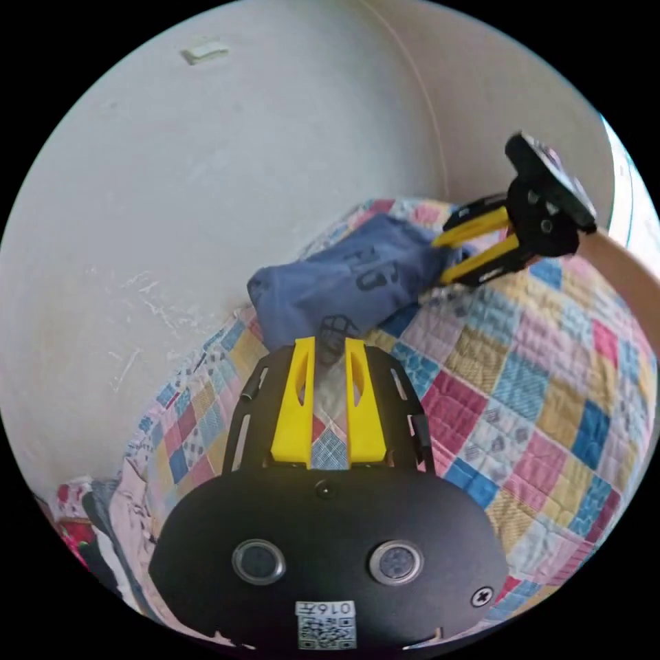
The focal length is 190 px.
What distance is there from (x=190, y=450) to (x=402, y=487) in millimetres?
451

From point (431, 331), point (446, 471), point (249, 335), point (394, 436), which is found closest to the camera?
point (394, 436)

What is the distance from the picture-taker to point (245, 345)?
1.261 ft

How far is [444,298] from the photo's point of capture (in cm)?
27.3

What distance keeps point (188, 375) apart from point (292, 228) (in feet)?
1.60

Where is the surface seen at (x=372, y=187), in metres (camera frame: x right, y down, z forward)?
(0.144, -0.532, 0.563)

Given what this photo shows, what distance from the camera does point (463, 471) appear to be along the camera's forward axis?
0.15m

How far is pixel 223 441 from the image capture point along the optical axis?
0.28 metres

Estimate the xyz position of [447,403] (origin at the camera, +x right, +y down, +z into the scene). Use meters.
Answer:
(0.137, 0.082, 0.198)

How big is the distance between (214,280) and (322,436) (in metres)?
0.41

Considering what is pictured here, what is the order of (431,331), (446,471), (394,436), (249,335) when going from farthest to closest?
(249,335)
(431,331)
(446,471)
(394,436)

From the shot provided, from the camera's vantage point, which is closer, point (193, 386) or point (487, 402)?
point (487, 402)

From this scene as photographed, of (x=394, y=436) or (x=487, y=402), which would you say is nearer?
(x=394, y=436)

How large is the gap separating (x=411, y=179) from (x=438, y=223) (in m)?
0.55

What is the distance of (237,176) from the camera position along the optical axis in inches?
12.31

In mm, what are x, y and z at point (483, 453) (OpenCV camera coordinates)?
(167, 131, 148)

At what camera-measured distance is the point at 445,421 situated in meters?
0.19

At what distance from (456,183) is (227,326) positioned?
1.42 metres

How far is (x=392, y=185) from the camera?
0.61 meters

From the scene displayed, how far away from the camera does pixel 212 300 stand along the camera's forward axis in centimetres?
41.8

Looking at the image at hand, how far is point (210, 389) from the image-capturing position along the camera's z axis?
0.36m

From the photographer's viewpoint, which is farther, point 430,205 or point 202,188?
point 430,205

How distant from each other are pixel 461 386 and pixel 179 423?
57.1cm
